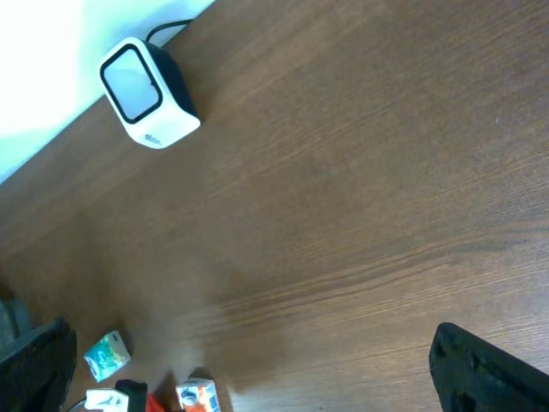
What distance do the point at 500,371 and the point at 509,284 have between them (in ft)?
1.131

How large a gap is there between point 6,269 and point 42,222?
0.168m

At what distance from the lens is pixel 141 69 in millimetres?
455

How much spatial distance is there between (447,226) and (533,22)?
200 mm

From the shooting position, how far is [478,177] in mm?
371

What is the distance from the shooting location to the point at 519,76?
35.4 centimetres

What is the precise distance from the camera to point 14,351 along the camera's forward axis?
7.0cm

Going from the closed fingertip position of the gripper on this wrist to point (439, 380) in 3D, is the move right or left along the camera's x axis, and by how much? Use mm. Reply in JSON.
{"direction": "right", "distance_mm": 47}

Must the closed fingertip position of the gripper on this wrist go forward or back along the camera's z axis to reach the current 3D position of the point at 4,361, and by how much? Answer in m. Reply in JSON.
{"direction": "back", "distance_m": 0.028}

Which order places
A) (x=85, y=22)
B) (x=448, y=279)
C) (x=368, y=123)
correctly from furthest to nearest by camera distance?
(x=85, y=22)
(x=368, y=123)
(x=448, y=279)

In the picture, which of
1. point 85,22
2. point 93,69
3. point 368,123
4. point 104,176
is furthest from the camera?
point 104,176

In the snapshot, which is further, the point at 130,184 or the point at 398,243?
the point at 130,184

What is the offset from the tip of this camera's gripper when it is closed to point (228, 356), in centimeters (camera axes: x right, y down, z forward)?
(-5.8, 17.1, 40.9)

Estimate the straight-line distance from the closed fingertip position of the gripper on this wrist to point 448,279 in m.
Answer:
0.345

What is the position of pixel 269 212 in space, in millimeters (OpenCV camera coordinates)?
(-7, 8, 470)

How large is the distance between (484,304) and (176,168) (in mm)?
411

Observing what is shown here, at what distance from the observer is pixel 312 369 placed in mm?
451

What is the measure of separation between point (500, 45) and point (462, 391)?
377mm

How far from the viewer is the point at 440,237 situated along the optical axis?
38.7 cm

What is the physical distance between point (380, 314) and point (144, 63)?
1.334 ft

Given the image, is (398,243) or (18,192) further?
(18,192)

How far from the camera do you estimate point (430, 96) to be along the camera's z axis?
0.387m

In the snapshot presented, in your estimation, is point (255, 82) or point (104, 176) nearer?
point (255, 82)

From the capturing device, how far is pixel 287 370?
0.466 meters

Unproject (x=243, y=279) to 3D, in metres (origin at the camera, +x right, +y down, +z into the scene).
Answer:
(-0.042, 0.098, 0.490)

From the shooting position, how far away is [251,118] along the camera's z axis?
478mm

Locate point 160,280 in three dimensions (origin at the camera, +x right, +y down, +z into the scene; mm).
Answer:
(-173, 114, 552)
